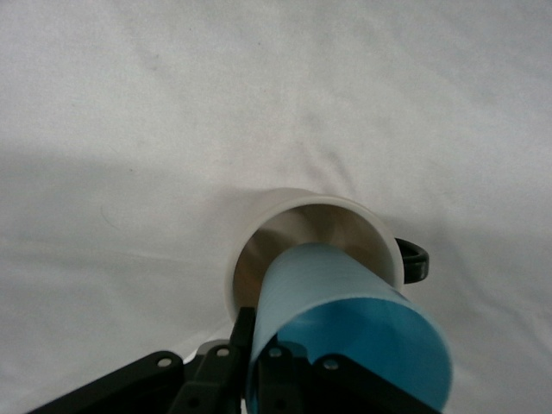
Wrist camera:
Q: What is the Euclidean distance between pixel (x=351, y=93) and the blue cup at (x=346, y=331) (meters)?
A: Approximately 0.166 m.
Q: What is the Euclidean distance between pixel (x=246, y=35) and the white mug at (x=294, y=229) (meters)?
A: Approximately 0.142 m.
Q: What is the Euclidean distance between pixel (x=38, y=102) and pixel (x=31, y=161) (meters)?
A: Approximately 0.040 m.
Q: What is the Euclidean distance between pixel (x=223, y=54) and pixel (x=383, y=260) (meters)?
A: Approximately 0.179 m.
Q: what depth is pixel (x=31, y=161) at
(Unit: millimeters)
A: Approximately 227 mm.
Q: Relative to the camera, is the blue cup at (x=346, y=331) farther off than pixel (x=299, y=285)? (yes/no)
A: Yes.
